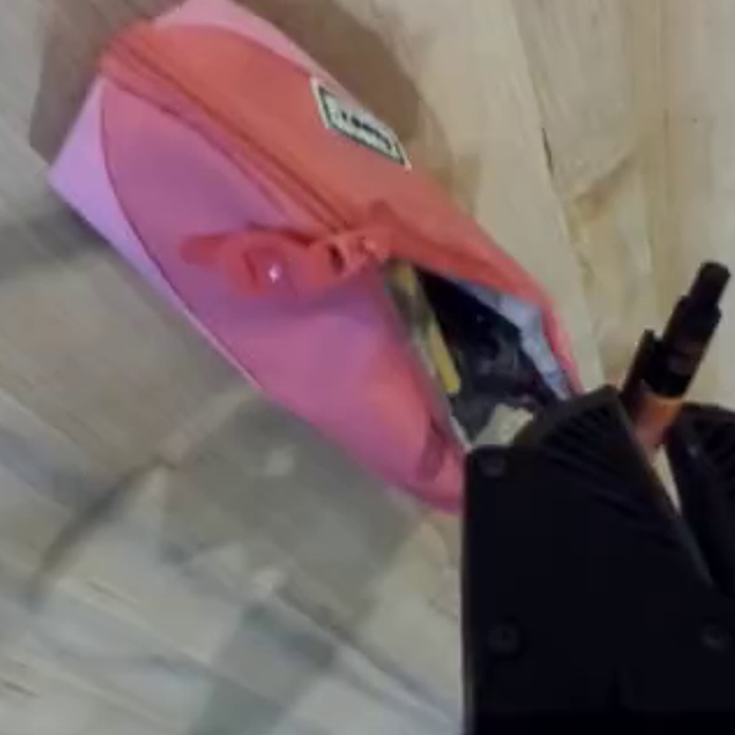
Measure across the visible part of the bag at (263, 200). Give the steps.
Real span ≈ 14.1 cm
Edges: (109, 46), (431, 368)
Span in pixels = √((431 - 109)² + (368 - 46)²) = 455 px
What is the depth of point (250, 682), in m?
0.507
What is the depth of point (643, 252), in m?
0.459
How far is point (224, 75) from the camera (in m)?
0.220
